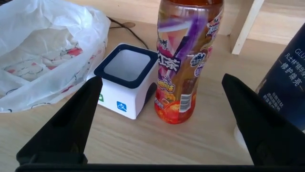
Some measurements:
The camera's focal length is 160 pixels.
What's the depth to the surface at column 220, row 122? (Unit: inches) Just the number.
10.2
What's the depth to the tea bottle @ column 187, row 62? (Unit: inches) Just the number.
6.5
What's the depth to the dark blue pouch @ column 286, row 82? (Unit: inches) Just the number.
6.3
What's the depth to the surface at column 288, row 111? (Unit: inches) Just the number.
6.1
What's the depth to the surface at column 171, row 76? (Unit: inches) Just the number.
7.4
